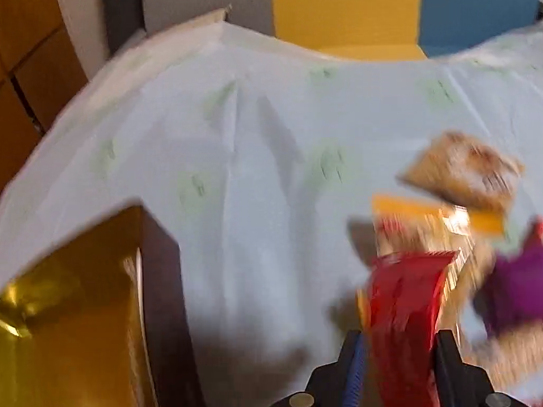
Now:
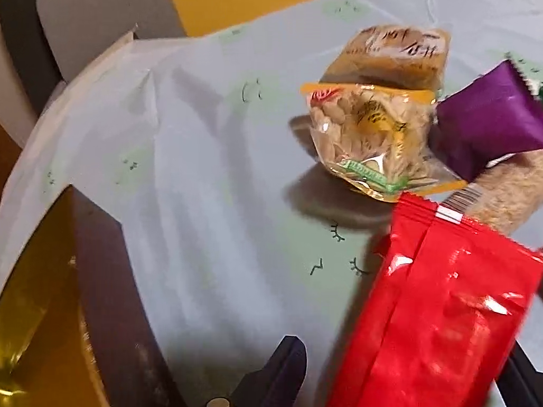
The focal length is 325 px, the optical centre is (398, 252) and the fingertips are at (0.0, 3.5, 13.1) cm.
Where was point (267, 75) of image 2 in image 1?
[349, 146]
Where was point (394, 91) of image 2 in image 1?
[459, 230]
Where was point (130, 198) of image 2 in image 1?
[193, 224]
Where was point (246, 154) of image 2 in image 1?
[313, 237]
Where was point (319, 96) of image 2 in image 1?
[387, 224]
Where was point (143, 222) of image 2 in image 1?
[202, 259]
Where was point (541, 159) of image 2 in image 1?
out of view
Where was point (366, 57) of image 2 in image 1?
[446, 175]
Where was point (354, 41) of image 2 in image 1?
[438, 143]
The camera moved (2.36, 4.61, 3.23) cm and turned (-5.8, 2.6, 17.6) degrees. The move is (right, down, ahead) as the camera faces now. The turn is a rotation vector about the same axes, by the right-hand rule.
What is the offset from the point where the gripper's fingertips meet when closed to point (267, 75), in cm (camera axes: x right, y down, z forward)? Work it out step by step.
Same point in image 1: (349, 146)
Lens distortion: too large to triangulate
Depth by eye ≈ 21.4 cm
Right of the camera ≈ -10.4 cm
Down from the camera ≈ -14.0 cm
From the fingertips = (right, down, depth) - fingertips = (-10.4, -14.0, 21.4) - (0.0, 3.5, 13.1) = (-10.4, -17.5, 8.3) cm
Between the fingers? no
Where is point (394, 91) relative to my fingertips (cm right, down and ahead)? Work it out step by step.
Same point in image 1: (459, 230)
Lens distortion: too large to triangulate
Depth by eye ≈ 18.0 cm
Right of the camera ≈ -0.2 cm
Down from the camera ≈ -9.8 cm
From the fingertips = (right, down, depth) - fingertips = (-0.2, -9.8, 18.0) - (0.0, 3.5, 13.1) = (-0.2, -13.3, 4.9) cm
Between the fingers? no
